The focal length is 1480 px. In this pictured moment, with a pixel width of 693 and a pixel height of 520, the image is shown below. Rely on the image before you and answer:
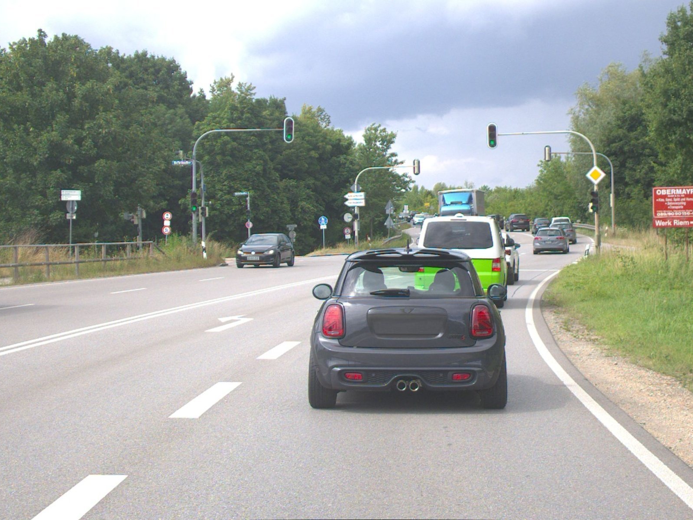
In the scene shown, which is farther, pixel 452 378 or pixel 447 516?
pixel 452 378

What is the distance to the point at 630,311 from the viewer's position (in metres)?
27.6

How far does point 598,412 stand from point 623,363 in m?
5.40

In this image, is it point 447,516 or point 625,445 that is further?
point 625,445

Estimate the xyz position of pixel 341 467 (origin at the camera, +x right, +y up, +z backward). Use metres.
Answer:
(-0.03, -1.37, -9.85)

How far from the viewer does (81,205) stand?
63.4 m

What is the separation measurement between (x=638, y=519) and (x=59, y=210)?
57149 mm

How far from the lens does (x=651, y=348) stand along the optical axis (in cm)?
1959

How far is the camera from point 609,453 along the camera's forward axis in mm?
10508

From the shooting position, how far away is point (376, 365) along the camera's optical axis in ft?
40.0

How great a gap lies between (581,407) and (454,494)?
4672 mm

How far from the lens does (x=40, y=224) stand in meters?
62.5

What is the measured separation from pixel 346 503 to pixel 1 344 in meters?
13.0

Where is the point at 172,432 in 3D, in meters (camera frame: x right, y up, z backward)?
(-1.35, -1.33, -11.54)

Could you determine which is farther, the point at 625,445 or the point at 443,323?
the point at 443,323

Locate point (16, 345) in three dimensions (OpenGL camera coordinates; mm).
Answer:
(-4501, -1153, -20319)

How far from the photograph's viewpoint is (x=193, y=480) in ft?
30.4

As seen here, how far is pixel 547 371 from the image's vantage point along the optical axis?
16.9 m

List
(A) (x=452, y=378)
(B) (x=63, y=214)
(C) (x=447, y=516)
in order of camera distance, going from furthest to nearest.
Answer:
(B) (x=63, y=214)
(A) (x=452, y=378)
(C) (x=447, y=516)

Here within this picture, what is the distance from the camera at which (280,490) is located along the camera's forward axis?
29.6 feet

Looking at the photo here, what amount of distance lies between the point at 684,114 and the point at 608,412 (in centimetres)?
4538

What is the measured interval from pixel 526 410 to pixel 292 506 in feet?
16.7

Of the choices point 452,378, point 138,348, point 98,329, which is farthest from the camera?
point 98,329
